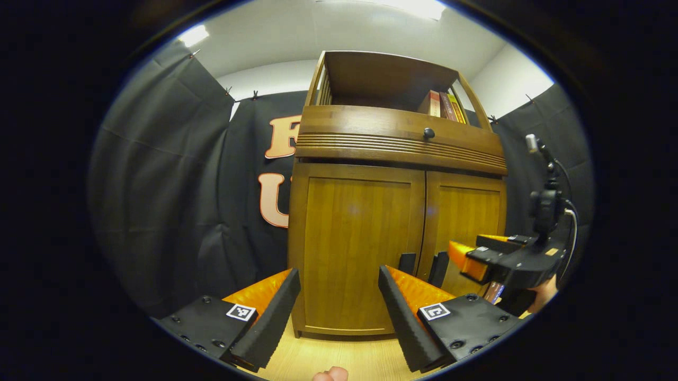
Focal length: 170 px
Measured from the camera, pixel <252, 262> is 892 mm away.
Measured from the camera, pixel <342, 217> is 325 mm away.
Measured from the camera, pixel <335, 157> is 326 mm away.
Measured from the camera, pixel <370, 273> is 314 mm away.
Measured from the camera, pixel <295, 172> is 337 mm away.
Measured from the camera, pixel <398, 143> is 323 mm away.
